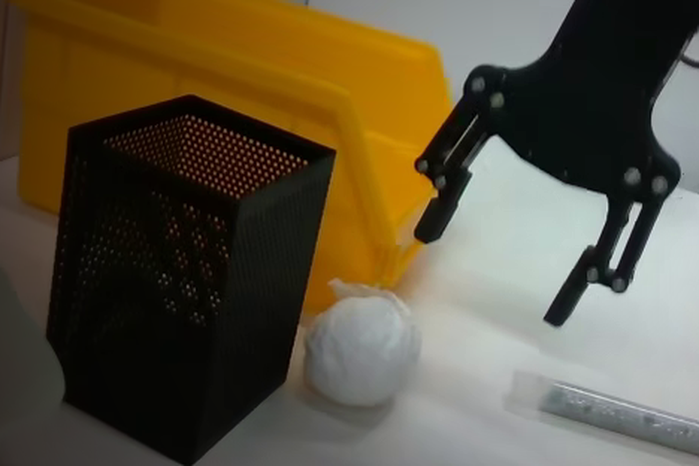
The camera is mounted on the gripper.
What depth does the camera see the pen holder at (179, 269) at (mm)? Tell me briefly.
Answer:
Roughly 313 mm from the viewpoint.
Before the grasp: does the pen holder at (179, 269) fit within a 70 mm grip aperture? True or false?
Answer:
False.
